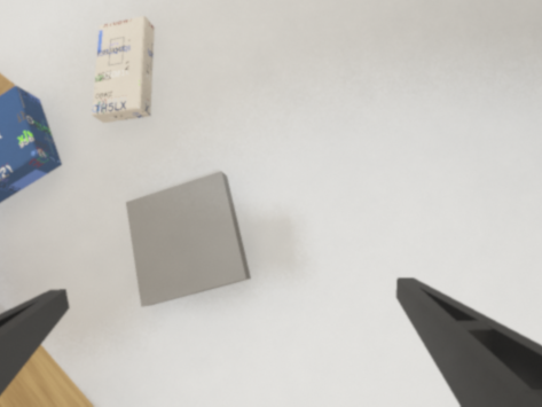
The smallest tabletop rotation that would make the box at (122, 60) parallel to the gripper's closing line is 90°.
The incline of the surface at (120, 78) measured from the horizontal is 0°.
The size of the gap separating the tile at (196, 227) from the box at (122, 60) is 5.4 cm.
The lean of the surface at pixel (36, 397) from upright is 0°.
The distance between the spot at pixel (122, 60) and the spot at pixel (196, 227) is 12.0 cm.
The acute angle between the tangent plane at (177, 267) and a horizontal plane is 0°.
